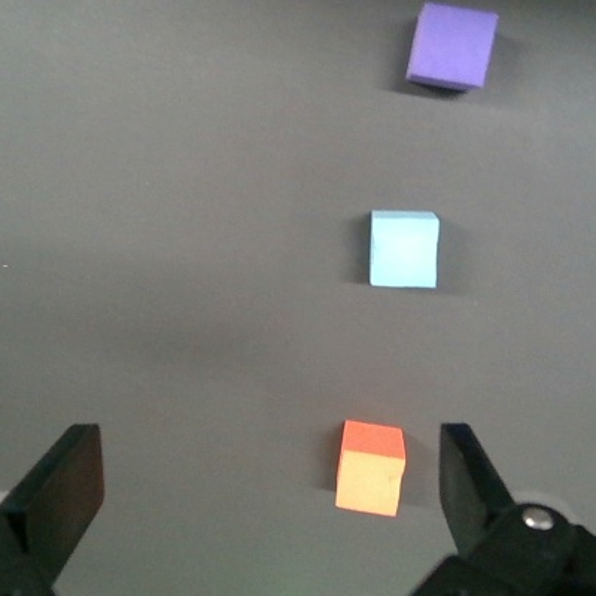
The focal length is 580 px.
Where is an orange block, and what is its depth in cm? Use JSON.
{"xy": [371, 450], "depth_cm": 56.2}
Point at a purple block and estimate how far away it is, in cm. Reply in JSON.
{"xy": [453, 37], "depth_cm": 48.7}
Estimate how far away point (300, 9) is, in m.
0.550
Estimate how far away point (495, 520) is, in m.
0.111
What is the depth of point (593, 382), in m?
0.579
